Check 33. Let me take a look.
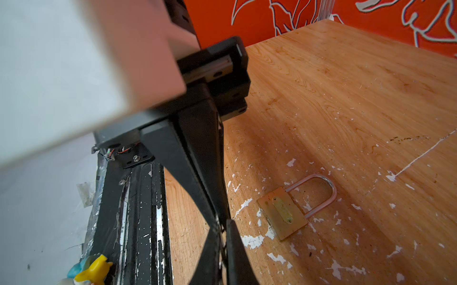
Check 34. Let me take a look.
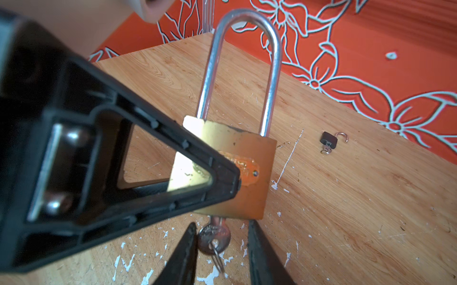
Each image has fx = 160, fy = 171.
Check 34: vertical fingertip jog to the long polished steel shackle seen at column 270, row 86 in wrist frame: 6.9 cm up.
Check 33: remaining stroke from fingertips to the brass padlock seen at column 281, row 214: 9.1 cm.
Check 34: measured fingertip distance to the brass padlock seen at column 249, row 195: 2.6 cm.
